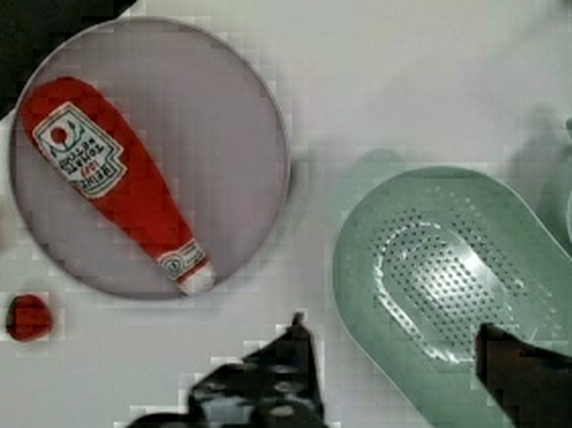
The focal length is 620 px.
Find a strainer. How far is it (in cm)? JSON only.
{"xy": [467, 295], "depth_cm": 54.2}
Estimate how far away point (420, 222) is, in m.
0.539
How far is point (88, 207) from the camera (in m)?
0.545
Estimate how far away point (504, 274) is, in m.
0.534
